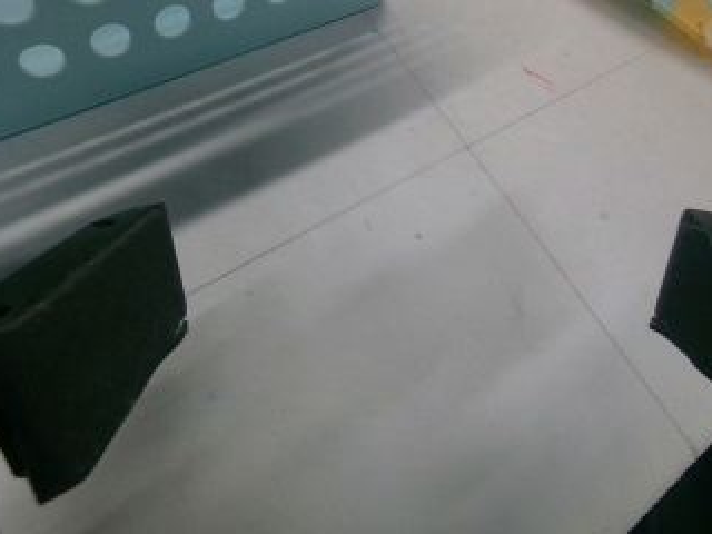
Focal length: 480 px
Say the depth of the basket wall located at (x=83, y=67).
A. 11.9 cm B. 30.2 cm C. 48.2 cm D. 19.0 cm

A.

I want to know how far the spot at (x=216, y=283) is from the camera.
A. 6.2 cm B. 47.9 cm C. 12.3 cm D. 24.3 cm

C.

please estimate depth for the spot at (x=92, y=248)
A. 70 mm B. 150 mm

A.

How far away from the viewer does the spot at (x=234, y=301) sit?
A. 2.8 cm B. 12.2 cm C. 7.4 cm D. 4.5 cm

B.

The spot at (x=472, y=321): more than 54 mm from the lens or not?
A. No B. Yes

B.

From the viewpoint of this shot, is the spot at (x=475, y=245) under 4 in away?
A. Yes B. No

B.

